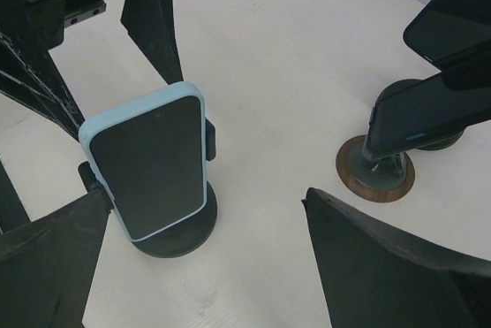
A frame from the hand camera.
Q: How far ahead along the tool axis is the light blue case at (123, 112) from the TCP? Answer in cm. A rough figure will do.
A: Roughly 5 centimetres.
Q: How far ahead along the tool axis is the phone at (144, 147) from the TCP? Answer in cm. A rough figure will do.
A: Roughly 5 centimetres.
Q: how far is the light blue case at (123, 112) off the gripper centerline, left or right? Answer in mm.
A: 45 millimetres left.
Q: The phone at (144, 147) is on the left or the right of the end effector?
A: Left.
